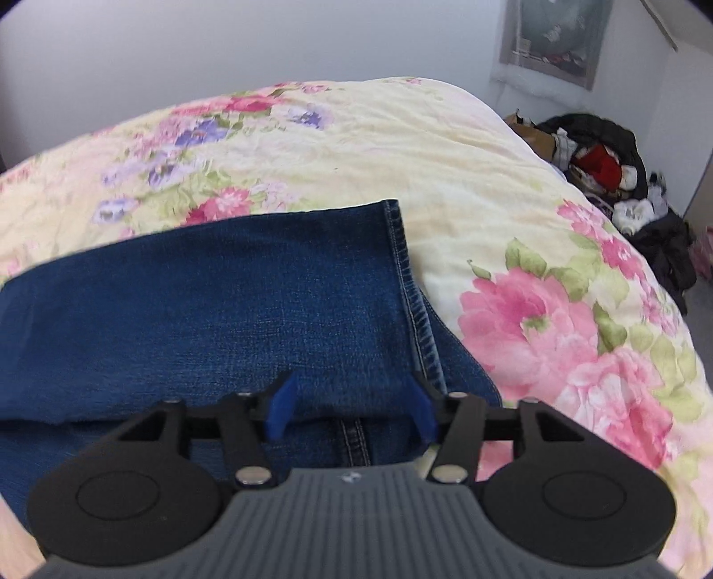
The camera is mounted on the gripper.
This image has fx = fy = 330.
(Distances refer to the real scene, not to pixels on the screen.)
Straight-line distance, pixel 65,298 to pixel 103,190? 22.9 centimetres.
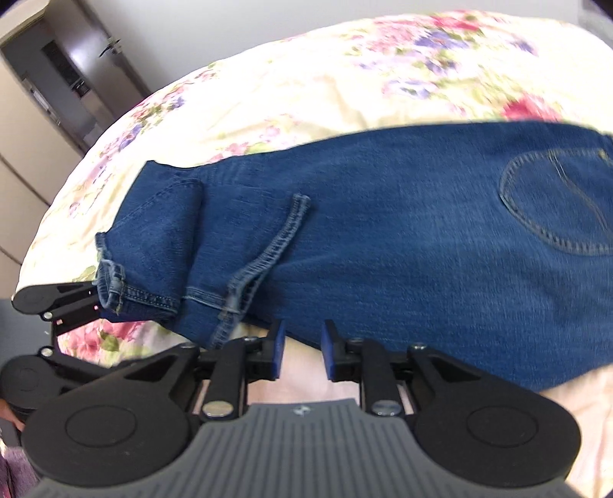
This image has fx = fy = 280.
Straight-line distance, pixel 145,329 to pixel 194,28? 217.8 centimetres.
